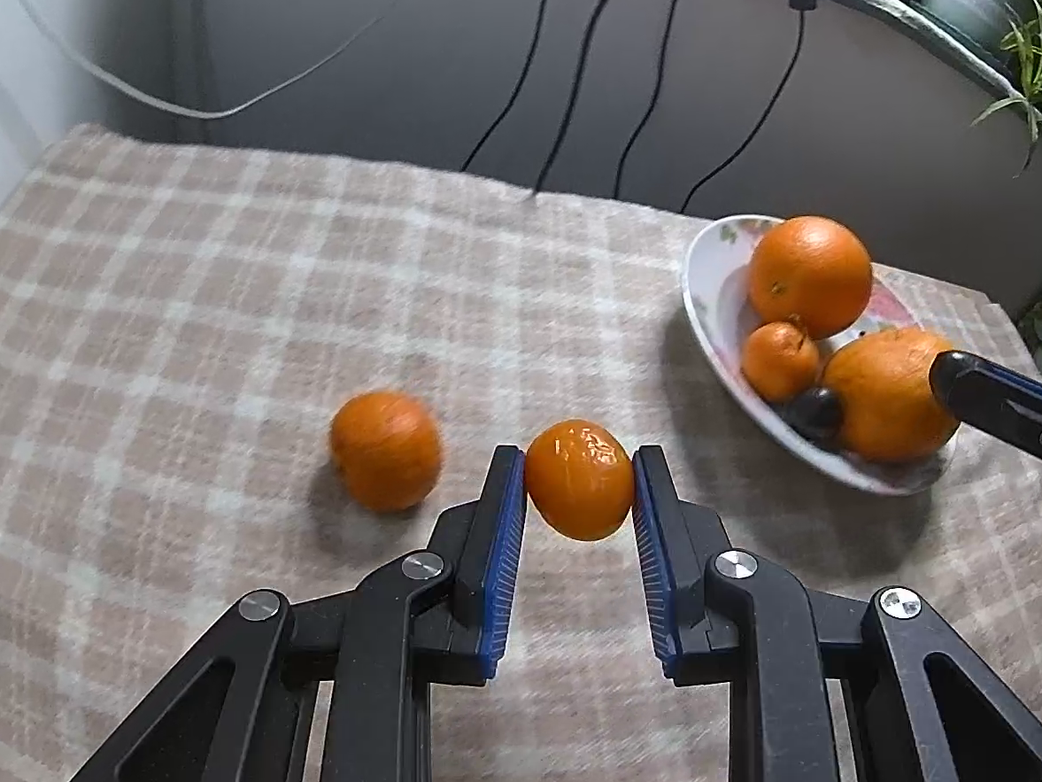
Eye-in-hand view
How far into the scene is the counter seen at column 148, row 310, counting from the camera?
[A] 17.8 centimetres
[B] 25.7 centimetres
A
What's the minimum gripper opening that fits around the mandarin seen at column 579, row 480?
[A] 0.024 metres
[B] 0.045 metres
A
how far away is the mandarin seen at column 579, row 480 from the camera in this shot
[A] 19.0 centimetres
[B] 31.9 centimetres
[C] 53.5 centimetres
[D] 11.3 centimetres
D
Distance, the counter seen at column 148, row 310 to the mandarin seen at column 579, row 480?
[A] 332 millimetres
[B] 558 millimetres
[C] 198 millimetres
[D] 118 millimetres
C
